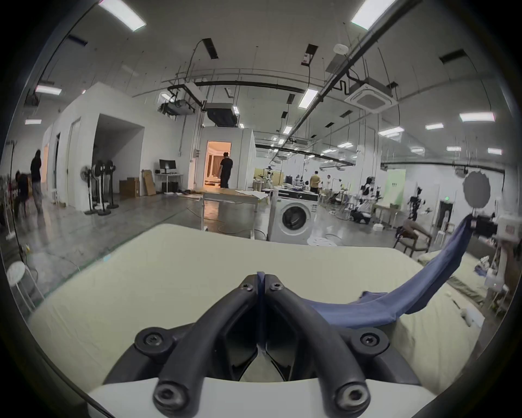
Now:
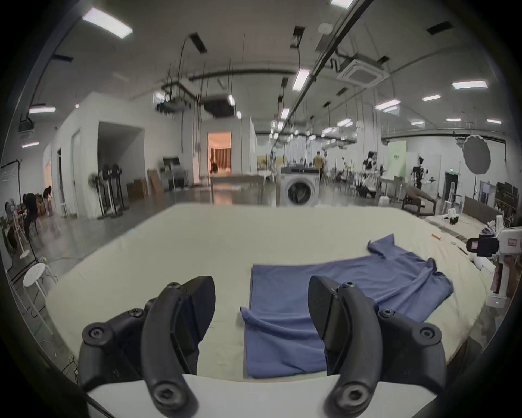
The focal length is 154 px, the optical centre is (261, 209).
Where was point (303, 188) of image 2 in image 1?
[298, 212]
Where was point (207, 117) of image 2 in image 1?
[209, 124]
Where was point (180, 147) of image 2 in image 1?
[178, 150]
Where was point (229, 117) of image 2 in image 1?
[231, 127]
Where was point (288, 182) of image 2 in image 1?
[284, 206]
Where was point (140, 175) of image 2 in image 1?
[134, 174]
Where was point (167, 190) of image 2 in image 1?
[160, 192]
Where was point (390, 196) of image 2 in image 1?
[383, 223]
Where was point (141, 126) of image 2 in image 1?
[142, 125]
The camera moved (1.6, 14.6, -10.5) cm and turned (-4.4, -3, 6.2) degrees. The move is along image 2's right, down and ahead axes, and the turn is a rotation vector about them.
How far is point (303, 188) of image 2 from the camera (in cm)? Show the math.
Match in image 1: (298, 212)
Lens distortion: small
Without the rotation = (298, 212) rotated by (4.4, 3, -6.2) degrees = (306, 196)
Shift in y = 196 - 188 = 8 px, too small to triangulate
Depth by eye: about 223.5 cm
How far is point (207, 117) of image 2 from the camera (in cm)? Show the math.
Match in image 1: (209, 124)
Lens distortion: too large to triangulate
Depth by eye: about 619.0 cm
